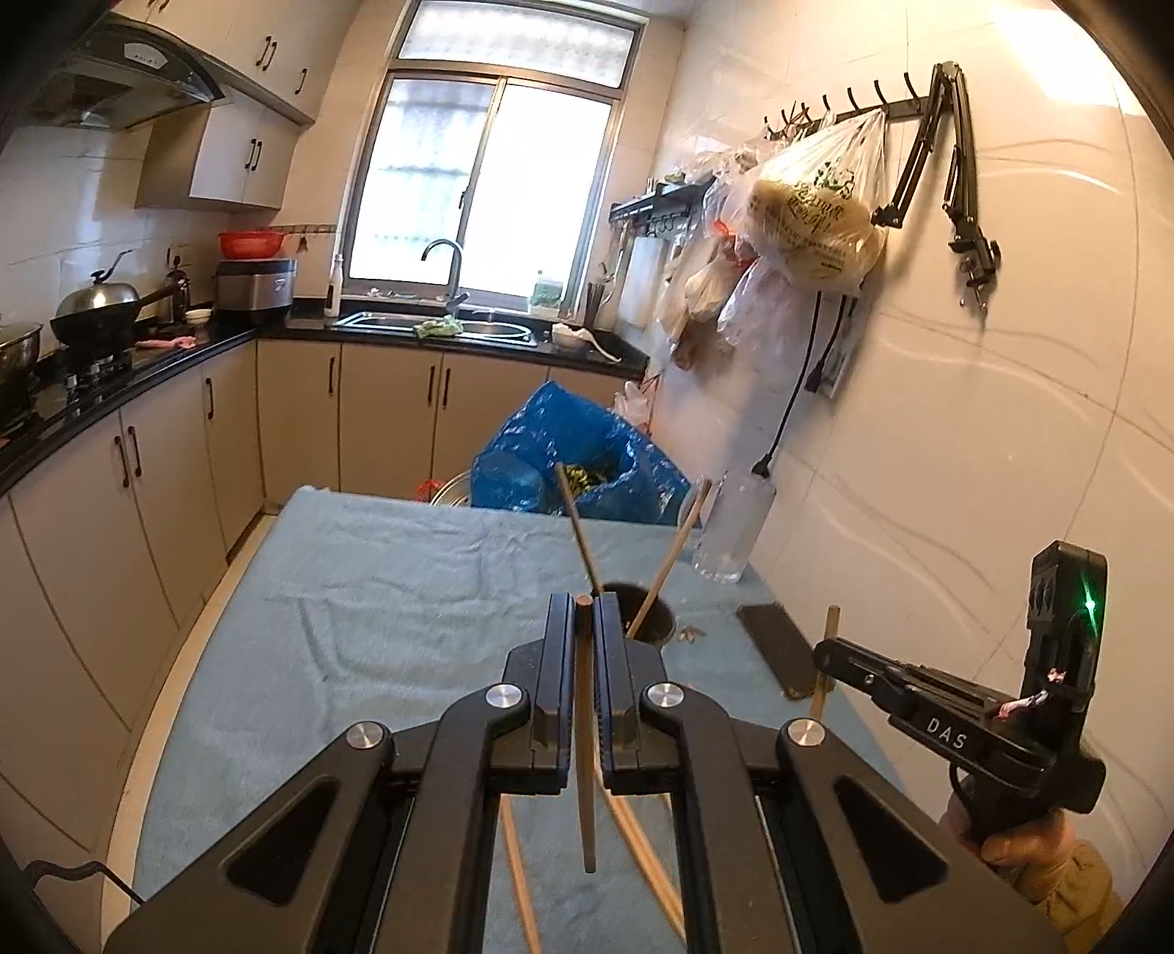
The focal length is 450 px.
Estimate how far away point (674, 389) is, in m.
1.308
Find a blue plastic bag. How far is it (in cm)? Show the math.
Location: (556, 425)
Edge pixels: (490, 442), (668, 459)
Span in pixels = sqrt((668 - 490)^2 + (459 - 442)^2) = 179 px
Actual span: about 37.4 cm
Depth = focal length * actual span / span in pixels = 450 * 37.4 / 179 = 94.0 cm
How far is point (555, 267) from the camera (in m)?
1.917
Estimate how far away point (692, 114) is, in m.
1.271
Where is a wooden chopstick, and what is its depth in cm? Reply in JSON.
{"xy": [662, 577], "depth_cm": 40.2}
